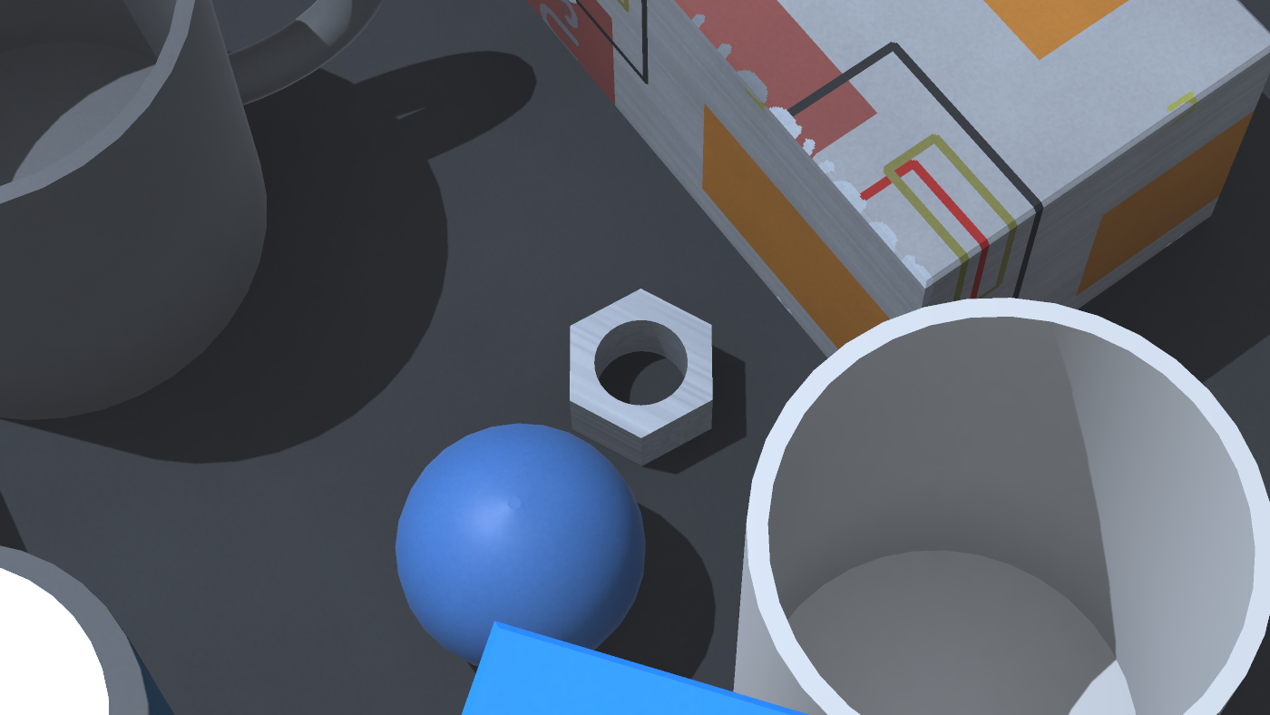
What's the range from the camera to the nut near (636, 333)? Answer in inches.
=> 18.7 inches
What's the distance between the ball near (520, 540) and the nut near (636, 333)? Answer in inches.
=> 2.6 inches
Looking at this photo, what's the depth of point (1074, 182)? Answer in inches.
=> 16.7 inches
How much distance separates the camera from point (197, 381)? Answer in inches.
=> 19.0 inches
